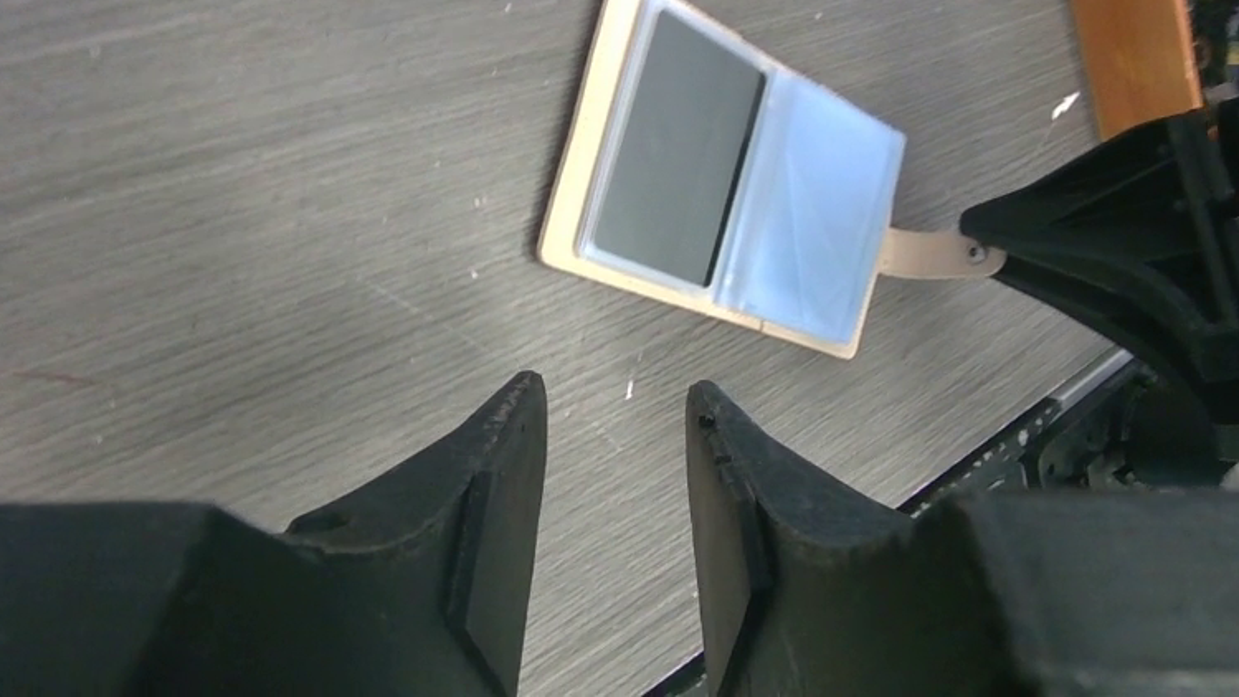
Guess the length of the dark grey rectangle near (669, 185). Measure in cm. 8.4
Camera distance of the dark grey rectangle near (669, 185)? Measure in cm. 25.2
